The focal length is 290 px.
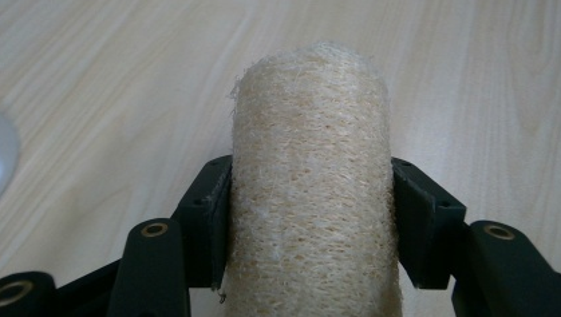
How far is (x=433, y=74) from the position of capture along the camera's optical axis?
0.15 meters

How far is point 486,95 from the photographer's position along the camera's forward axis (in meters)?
0.15

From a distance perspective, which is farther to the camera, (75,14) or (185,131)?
(75,14)

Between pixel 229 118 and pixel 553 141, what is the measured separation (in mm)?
160

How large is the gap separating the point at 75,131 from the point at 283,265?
13.1 cm

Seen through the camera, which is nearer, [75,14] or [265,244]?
[265,244]

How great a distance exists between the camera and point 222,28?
161mm

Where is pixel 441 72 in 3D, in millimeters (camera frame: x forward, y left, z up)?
(155, -86, 46)

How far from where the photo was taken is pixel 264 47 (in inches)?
6.21

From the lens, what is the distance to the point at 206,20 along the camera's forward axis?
0.536ft

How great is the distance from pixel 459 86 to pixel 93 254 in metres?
0.19

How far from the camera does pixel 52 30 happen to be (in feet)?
0.52

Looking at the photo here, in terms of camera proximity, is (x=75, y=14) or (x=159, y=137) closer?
(x=159, y=137)

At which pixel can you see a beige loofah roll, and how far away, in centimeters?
(311, 193), 5.8 centimeters

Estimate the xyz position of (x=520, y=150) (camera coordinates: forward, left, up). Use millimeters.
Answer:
(140, -117, 4)

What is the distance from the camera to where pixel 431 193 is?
0.07 m

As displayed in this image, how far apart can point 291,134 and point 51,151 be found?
13.0 centimetres

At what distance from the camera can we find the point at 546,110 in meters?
0.15
